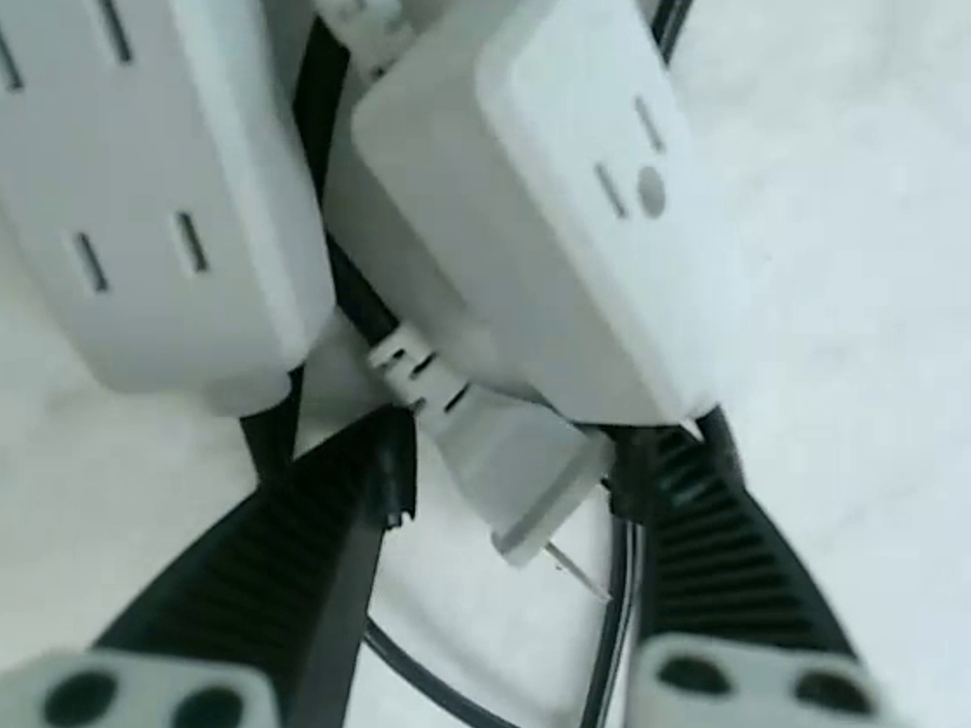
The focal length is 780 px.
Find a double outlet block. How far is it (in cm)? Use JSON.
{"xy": [131, 160], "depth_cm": 7.9}
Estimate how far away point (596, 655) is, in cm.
13.8
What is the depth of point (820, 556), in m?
0.137
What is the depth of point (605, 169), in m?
0.080
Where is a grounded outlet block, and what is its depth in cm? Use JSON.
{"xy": [551, 179], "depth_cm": 7.6}
